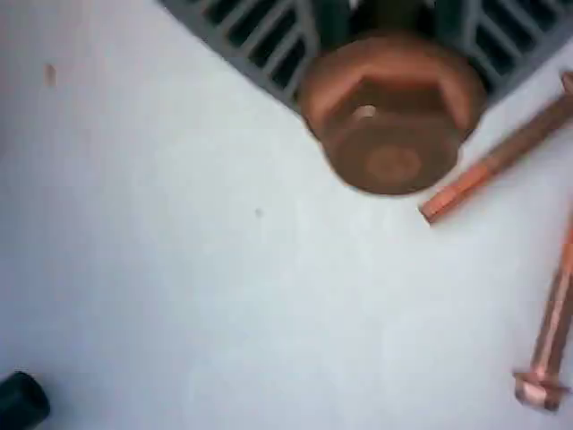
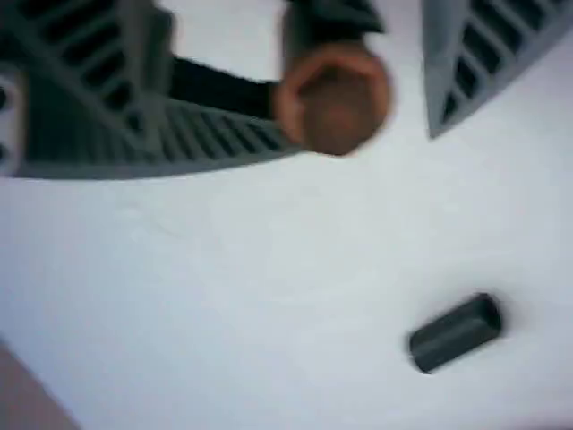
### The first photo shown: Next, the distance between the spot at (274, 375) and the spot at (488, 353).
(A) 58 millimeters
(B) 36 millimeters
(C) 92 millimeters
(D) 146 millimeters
D

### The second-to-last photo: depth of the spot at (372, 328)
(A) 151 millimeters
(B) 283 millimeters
B

